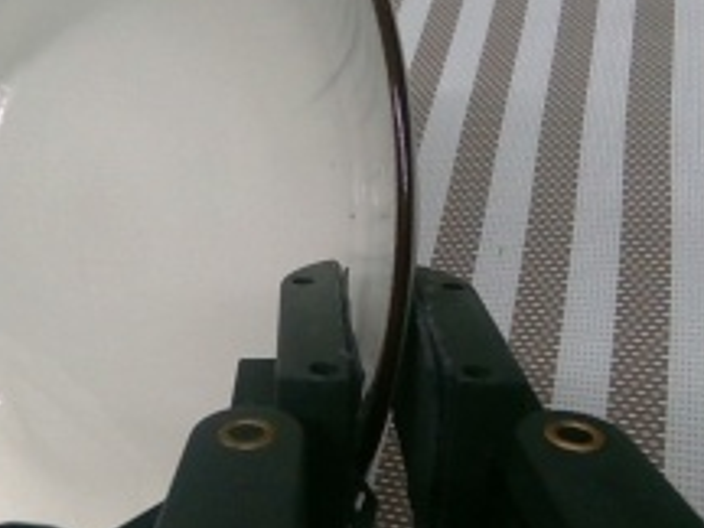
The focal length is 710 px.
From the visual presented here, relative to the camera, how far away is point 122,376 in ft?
0.522

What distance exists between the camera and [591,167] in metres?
0.195

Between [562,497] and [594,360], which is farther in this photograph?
[594,360]

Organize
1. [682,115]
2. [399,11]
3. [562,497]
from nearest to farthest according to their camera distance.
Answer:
[562,497], [682,115], [399,11]

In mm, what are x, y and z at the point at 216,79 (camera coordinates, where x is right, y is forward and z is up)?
(-27, 143, 37)

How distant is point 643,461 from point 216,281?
0.324 ft

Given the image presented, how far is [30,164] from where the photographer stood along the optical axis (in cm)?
17.4

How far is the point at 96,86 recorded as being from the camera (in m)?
0.165

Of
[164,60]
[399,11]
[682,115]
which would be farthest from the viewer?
[399,11]

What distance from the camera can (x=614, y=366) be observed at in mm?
156

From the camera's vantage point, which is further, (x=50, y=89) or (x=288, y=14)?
(x=50, y=89)

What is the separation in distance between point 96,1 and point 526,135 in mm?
120

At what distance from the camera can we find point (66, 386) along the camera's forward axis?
16.5 centimetres

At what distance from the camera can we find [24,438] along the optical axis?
0.165 metres

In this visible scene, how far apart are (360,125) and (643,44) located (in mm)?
148

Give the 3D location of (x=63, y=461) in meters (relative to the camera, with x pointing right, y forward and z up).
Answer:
(-0.068, 0.160, -0.046)

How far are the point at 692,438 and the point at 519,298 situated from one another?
1.92 inches

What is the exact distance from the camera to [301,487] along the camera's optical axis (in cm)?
6.2

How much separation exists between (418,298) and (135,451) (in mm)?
87

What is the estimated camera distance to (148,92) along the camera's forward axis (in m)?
0.157

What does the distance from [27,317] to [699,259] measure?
0.534ft

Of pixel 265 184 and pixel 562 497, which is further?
pixel 265 184

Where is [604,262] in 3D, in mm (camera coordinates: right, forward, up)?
(60, 174, 0)
